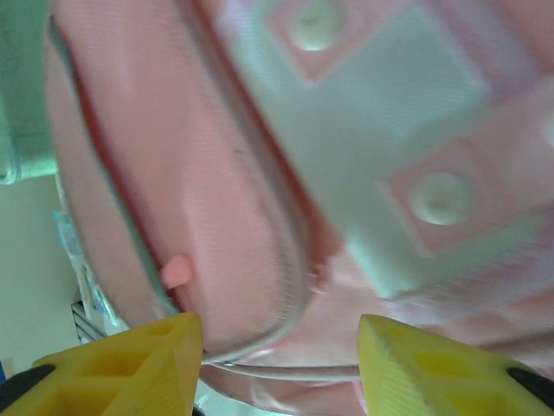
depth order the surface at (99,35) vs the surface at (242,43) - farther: The surface at (99,35).
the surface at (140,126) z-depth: 0.163 m.
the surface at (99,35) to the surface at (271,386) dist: 0.210 m.
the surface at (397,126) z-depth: 0.091 m.
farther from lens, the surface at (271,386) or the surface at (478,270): The surface at (271,386).
